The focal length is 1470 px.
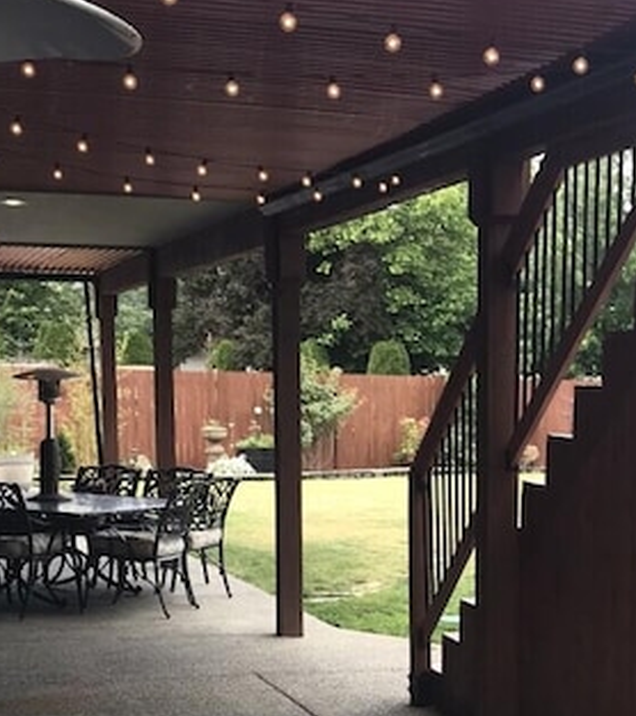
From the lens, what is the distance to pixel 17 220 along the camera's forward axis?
431 inches

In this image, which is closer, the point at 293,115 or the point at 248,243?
the point at 293,115

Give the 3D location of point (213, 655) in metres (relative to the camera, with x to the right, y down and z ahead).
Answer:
(-0.59, 1.67, 8.22)

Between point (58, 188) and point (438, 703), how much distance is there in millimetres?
3928

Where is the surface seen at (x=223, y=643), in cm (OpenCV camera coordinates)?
(-56, 168, 860)

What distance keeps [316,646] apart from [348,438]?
14318 mm

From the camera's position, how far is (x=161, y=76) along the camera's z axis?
5.63m

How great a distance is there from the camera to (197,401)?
906 inches

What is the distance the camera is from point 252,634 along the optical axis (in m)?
8.95

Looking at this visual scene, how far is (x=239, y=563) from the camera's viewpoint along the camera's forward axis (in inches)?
500

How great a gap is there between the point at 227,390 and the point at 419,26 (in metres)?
18.6

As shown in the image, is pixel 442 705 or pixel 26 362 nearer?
pixel 442 705

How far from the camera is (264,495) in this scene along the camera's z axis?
19.0 m

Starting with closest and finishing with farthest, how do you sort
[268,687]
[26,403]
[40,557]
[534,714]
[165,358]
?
[534,714] < [268,687] < [40,557] < [165,358] < [26,403]

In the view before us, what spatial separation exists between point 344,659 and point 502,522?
2412 millimetres

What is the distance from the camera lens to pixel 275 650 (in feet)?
27.4

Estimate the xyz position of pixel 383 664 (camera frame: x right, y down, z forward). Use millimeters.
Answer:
(350, 1671, 7902)

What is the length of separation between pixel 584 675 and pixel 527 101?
6.98 ft

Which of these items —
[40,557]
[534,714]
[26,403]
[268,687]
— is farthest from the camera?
[26,403]

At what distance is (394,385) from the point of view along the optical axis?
2313cm

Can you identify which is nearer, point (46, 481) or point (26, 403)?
point (46, 481)

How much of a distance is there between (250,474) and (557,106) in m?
16.3

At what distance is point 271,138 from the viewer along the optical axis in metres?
6.84
